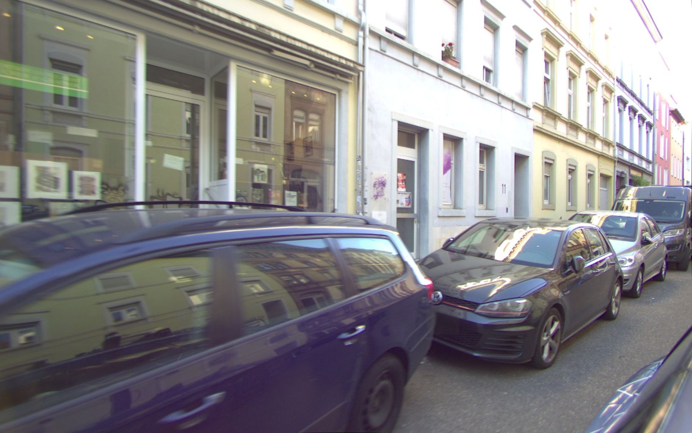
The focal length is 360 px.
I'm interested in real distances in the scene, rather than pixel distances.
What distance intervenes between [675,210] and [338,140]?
37.6ft

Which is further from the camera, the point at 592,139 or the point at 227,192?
the point at 592,139

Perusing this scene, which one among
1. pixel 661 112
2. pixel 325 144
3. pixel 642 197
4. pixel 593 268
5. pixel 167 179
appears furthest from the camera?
pixel 661 112

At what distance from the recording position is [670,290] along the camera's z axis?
7215mm

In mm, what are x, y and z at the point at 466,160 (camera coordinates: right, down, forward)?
(3414, -1357, 9793)

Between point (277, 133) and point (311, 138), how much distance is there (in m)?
1.64

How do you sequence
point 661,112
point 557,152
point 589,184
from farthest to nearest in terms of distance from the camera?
point 661,112, point 589,184, point 557,152

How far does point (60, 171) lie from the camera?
4818 millimetres

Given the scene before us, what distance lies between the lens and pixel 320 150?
8027mm

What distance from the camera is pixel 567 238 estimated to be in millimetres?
4285

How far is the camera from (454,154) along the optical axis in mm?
9963

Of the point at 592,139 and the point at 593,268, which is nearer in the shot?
the point at 593,268

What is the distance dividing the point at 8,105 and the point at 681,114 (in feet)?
162

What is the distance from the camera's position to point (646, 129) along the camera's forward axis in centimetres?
2541

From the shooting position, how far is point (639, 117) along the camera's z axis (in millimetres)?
23779

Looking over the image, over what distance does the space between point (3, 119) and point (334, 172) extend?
7.35 metres

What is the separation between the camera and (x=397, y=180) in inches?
334

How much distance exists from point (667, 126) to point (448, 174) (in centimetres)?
3337

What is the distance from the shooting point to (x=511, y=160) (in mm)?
11695

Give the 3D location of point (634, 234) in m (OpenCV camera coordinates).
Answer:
(5.87, 0.42, 7.17)

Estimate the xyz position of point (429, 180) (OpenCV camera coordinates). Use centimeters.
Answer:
(216, -76, 876)

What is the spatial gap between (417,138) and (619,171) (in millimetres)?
17727

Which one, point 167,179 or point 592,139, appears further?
point 592,139
